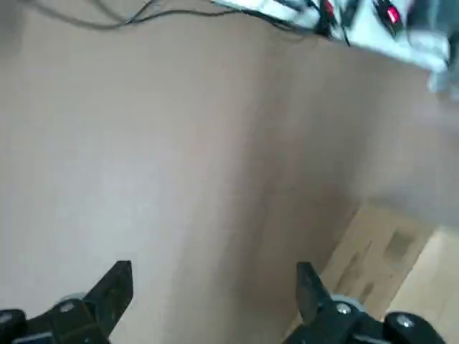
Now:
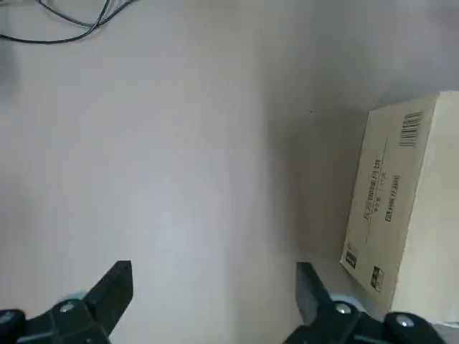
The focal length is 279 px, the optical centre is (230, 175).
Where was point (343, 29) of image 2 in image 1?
[365, 119]
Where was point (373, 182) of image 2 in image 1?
[344, 274]
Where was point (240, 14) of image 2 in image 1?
[276, 68]
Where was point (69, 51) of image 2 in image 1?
[90, 37]
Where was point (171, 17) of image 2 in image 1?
[208, 44]
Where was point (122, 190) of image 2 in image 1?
[96, 199]
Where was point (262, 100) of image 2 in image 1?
[268, 158]
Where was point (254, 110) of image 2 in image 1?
[257, 165]
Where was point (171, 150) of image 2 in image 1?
[162, 176]
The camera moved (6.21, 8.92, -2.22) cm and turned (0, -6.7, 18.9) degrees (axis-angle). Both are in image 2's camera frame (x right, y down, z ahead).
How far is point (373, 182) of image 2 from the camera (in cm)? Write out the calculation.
Same point in image 1: (344, 274)
Lens distortion: small
Corrected for the turn = (344, 274) rotated by (0, 6.7, -18.9) degrees = (412, 230)
Parallax in y = 230 − 182 = 48 px
Pixels from centre = 230 − 175 = 55 px
Depth = (focal length × move down − pixels from centre × move ahead) / parallax = (279 × 8.92 − 55 × (-2.22)) / 48 = (2488.68 − (-122.1)) / 48 = 2610.78 / 48 = 54.4 cm
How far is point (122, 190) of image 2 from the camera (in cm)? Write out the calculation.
Same point in image 1: (96, 199)
Lens distortion: small
Corrected for the turn = (96, 199) rotated by (0, 6.7, -18.9) degrees = (148, 233)
Parallax in y = 233 − 190 = 43 px
Pixels from centre = 233 − 175 = 58 px
Depth = (focal length × move down − pixels from centre × move ahead) / parallax = (279 × 8.92 − 58 × (-2.22)) / 43 = (2488.68 − (-128.76)) / 43 = 2617.44 / 43 = 60.9 cm
